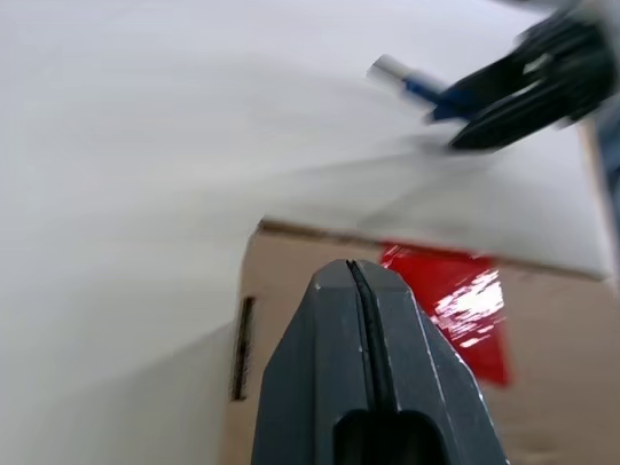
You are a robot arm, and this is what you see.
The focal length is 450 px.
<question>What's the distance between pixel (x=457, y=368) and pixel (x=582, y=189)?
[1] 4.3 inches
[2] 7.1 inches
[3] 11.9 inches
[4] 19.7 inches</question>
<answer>[3]</answer>
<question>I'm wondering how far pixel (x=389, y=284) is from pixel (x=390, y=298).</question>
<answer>0.2 inches</answer>
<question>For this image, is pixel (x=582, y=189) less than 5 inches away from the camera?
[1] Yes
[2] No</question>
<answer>[2]</answer>
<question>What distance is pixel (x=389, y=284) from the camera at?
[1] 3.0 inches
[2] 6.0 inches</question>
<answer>[1]</answer>
